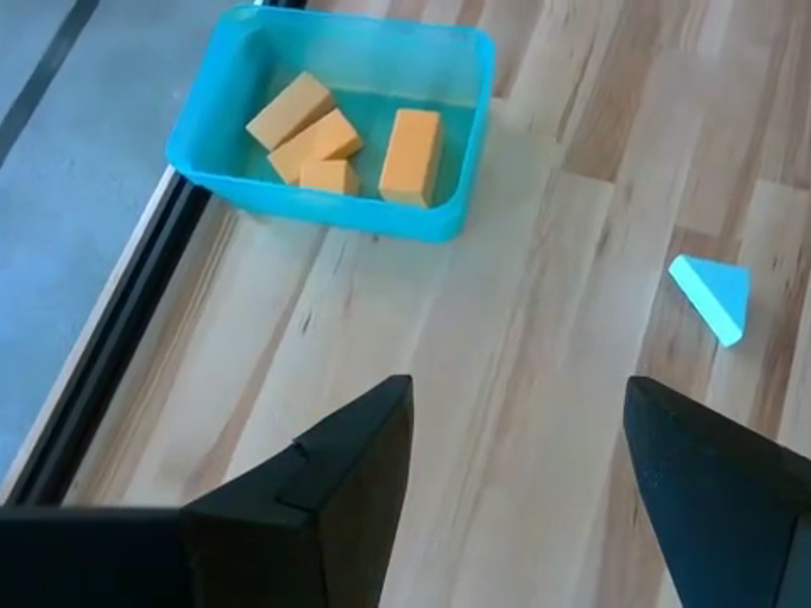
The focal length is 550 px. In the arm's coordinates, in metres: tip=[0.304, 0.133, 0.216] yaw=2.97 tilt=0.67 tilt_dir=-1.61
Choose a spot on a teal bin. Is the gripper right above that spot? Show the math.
Teal bin: pixel (391, 65)
Going straight down, the gripper lands at: (539, 458)
Offset right in the image: about -0.093 m
Offset up in the image: about 0.267 m
Image right, in the arm's axes = (cos(yaw), sin(yaw)) = (cos(2.97), sin(2.97)) = (-0.985, 0.171)
Image up, in the arm's axes = (-sin(yaw), cos(yaw)) = (-0.171, -0.985)
Move = offset right * image right + offset up * image up = -0.093 * (-0.985, 0.171) + 0.267 * (-0.171, -0.985) = (0.046, -0.279) m
New position = tip + move = (0.304, 0.133) + (0.046, -0.279) = (0.350, -0.146) m
Distance to move = sqrt(0.046^2 + (-0.279)^2) = 0.283 m
Lined up (within 0.02 m)? 0.283 >= 0.02, so no
